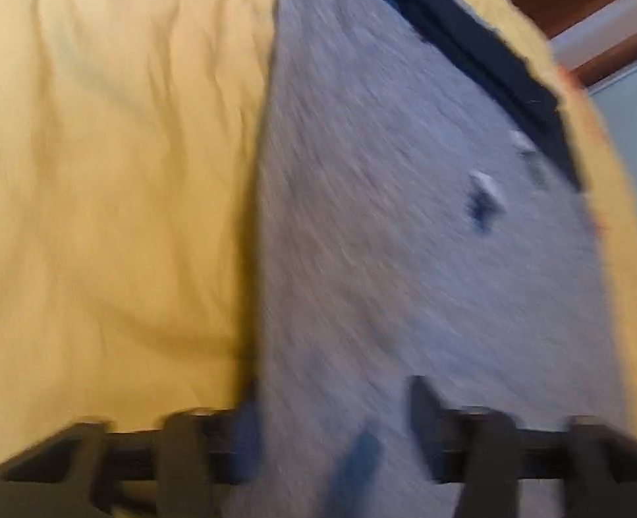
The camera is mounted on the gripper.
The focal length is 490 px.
depth from camera for the grey garment at column 411, row 227
Use inches. ~9.3 inches
Please give distance of the spot at column 475, row 497 from the grey garment at column 411, row 227. Use inches. ~7.0 inches
Camera-to-spot at column 391, row 244 range in inches? ~8.6 inches
How far do you reckon the spot at column 107, row 60 is from the yellow bedsheet at column 49, row 128 in inches? ~1.6 inches
